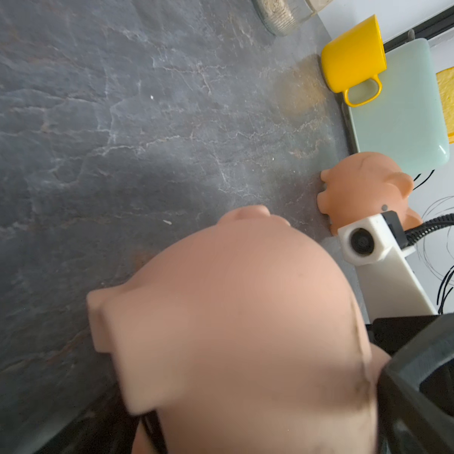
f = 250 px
sensor-to-peach-tan piggy bank at <369, 188> distance (inches): 12
the peach-tan piggy bank at <369, 188> left-right relation to gripper: right
